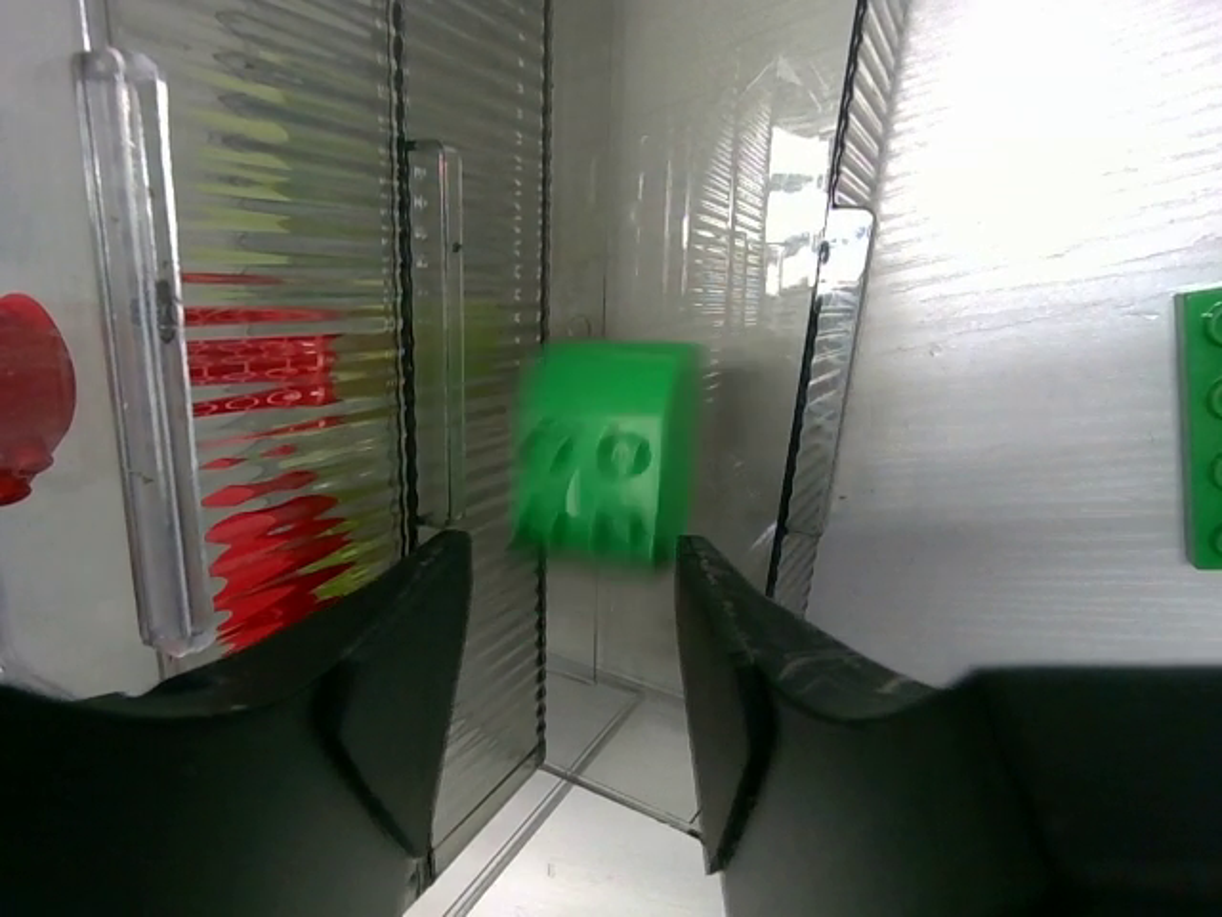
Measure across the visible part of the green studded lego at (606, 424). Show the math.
True span ≈ 5.1 cm
Endpoints: (597, 556), (613, 343)
Apparent span = sqrt((613 - 597)^2 + (556 - 343)^2) = 214 px
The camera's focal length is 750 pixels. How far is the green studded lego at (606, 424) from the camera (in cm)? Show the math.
Depth = focal length * true span / apparent span = 750 * 5.1 / 214 = 17.9 cm
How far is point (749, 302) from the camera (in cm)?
21.4
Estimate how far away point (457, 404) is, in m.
0.151
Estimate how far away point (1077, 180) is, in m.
0.174
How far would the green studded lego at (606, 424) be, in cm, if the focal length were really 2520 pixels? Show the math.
Depth = focal length * true span / apparent span = 2520 * 5.1 / 214 = 60.1 cm
